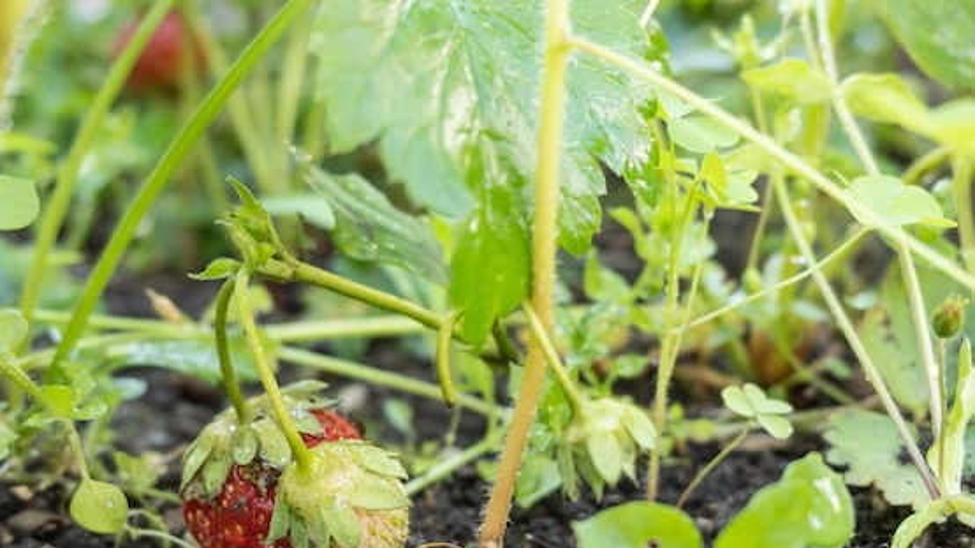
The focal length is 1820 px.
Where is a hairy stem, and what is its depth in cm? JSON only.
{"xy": [270, 377], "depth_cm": 27.9}
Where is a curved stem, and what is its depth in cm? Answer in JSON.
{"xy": [854, 339], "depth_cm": 30.9}
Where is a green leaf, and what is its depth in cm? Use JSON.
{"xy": [491, 252], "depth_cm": 26.6}
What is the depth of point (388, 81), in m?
0.26
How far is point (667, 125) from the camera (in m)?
0.29
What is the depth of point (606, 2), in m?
0.30
